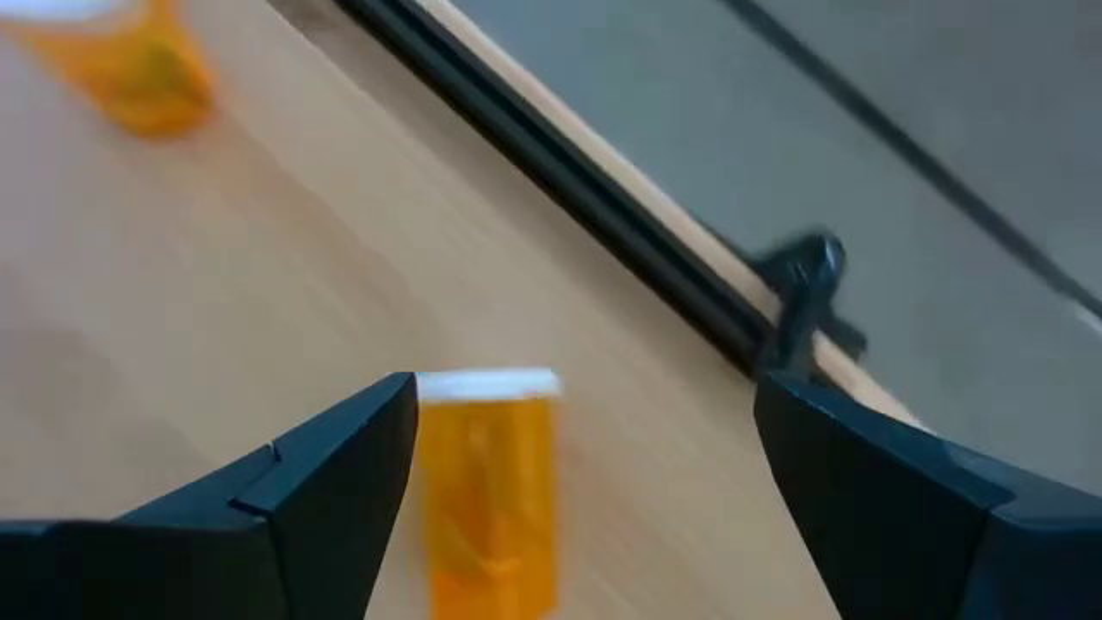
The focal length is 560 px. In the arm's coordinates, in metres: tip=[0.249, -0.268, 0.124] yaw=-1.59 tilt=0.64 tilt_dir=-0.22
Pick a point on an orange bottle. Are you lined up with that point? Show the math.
Orange bottle: pixel (488, 407)
Going straight down, the gripper lands at: (534, 435)
Offset right in the image ~ -0.018 m
Offset up in the image ~ 0.010 m
Image right, in the arm's axes = (cos(yaw), sin(yaw)) = (cos(-1.59), sin(-1.59)) = (-0.019, -1.000)
Image up, in the arm's axes = (-sin(yaw), cos(yaw)) = (1.000, -0.019)
Move = offset right * image right + offset up * image up = -0.018 * (-0.019, -1.000) + 0.010 * (1.000, -0.019) = (0.010, 0.018) m
Goal = tip + move = (0.249, -0.268) + (0.010, 0.018) = (0.259, -0.250) m
Distance to move = sqrt(0.010**2 + 0.018**2) = 0.021 m
Lined up (within 0.02 m)? 0.021 >= 0.02, so no
